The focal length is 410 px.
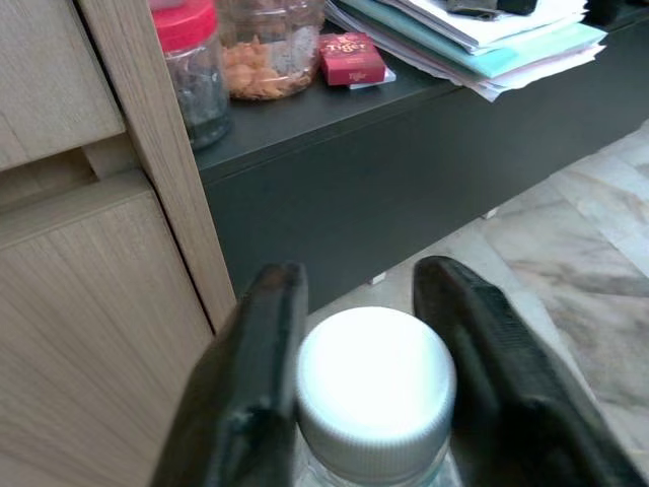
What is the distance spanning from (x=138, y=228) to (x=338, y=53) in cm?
37.9

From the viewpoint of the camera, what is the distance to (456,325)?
73 millimetres

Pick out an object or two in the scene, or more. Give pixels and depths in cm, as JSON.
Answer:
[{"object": "bottle", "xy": [373, 391], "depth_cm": 6.9}]

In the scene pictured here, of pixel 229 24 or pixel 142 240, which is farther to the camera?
pixel 229 24

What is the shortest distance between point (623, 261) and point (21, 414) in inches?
50.95

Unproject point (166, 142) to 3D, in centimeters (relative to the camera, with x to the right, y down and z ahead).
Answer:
(-6.3, -3.9, 16.1)

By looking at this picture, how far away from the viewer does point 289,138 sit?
0.408m

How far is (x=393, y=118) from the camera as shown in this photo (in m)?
0.469

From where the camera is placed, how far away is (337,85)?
0.477m

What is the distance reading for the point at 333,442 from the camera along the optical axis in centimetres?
6.6

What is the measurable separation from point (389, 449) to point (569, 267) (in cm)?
117.8

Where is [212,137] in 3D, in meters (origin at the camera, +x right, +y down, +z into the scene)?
(-0.111, -0.099, 0.392)

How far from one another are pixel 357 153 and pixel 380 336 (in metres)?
0.409

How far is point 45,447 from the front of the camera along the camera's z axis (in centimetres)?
22.8

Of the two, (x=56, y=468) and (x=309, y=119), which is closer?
(x=56, y=468)

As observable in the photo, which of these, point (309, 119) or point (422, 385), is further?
point (309, 119)

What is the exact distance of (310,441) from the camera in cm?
7.1

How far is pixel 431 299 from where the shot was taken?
0.089m
